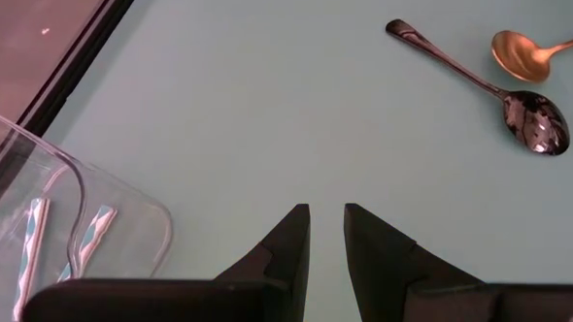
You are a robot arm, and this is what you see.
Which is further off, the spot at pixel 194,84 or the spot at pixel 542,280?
The spot at pixel 194,84
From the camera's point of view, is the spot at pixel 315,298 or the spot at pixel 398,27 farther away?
The spot at pixel 398,27
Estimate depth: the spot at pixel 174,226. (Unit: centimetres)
26 cm
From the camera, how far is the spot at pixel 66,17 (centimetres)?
36 cm
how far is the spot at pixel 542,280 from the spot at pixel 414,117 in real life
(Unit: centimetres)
14 cm
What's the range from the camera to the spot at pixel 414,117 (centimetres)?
25 cm
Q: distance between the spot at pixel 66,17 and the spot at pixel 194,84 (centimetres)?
19 cm
